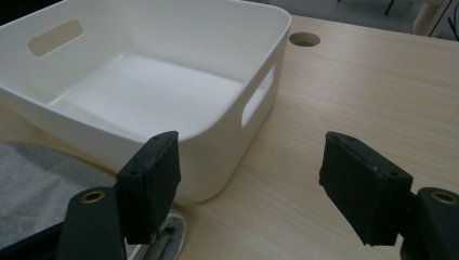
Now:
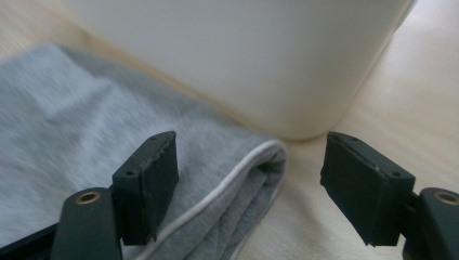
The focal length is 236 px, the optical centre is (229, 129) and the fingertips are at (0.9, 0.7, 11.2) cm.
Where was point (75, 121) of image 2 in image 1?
[29, 212]
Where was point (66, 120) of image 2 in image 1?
[21, 212]
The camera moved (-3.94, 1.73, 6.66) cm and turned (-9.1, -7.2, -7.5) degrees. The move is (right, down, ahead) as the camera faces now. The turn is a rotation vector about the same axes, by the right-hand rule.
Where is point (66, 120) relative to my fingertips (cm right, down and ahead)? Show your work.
In image 1: (21, 212)
Lens distortion: small
Without the rotation = (21, 212) rotated by (9.1, 7.2, 7.5) degrees = (68, 144)
Parallax in y = 144 - 120 = 24 px
Pixels from centre = 144 - 129 = 15 px
Depth = (focal length * move down - pixels from centre * move ahead) / parallax = (236 * 1.73 - 15 * 6.66) / 24 = (408.28 - 99.9) / 24 = 308.38 / 24 = 12.8 cm
Right of the camera = (x - centre x) * depth / focal length = (66 - 229) * 12.8 / 236 = -8.8 cm
Down from the camera = (y - centre y) * depth / focal length = (120 - 129) * 12.8 / 236 = -0.5 cm
Offset = (right, down, depth) - fingertips = (-8.8, -0.5, 12.8) - (0.9, 0.7, 11.2) = (-9.7, -1.2, 1.6) cm
Between the fingers? no
